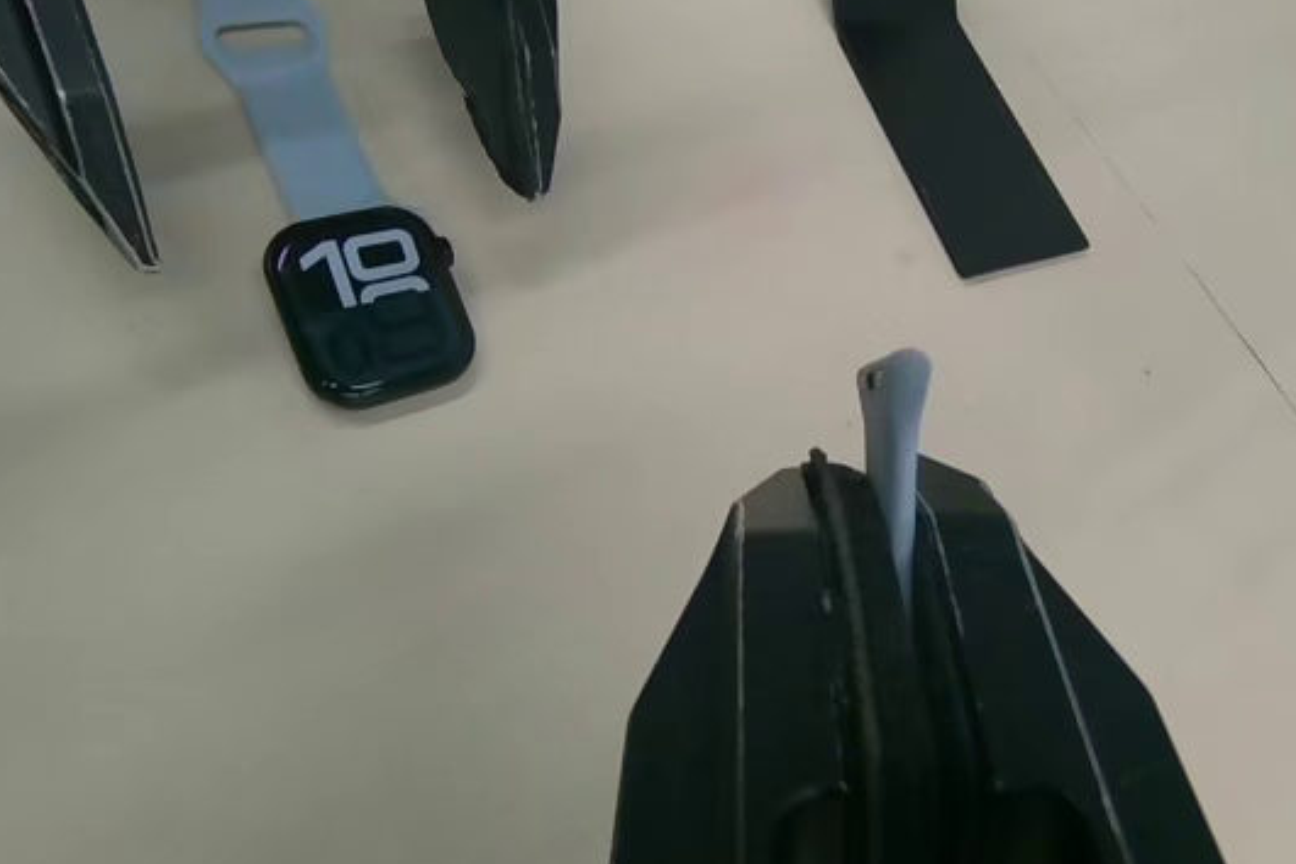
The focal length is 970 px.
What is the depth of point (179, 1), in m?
0.22
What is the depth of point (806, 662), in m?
0.06
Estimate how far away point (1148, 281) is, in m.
0.32
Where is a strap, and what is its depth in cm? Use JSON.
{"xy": [264, 35], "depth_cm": 22.1}
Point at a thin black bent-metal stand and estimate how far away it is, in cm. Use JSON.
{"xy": [989, 196], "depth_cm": 30.1}
